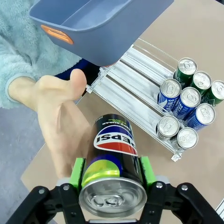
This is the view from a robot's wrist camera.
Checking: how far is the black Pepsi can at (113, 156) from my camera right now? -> approx. 115 mm
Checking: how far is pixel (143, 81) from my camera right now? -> approx. 549 mm
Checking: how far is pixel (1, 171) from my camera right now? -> approx. 1564 mm
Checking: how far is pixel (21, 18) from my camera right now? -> approx. 361 mm
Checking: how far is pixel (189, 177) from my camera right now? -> approx. 448 mm
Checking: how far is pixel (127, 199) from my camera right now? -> approx. 105 mm
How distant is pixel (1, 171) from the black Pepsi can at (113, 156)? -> approx. 2046 mm
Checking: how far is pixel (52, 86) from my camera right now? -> approx. 218 mm
